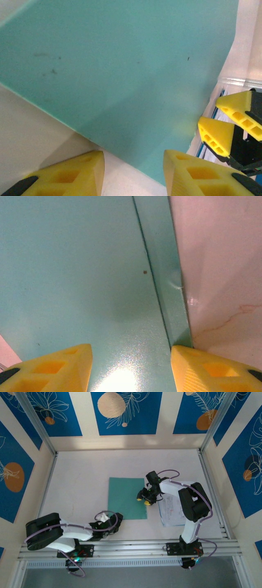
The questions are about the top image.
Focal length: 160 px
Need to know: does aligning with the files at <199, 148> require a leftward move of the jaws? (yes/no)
no
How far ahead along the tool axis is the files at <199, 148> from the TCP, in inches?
6
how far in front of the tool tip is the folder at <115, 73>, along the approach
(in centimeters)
1
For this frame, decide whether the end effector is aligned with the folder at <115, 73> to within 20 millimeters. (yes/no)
no
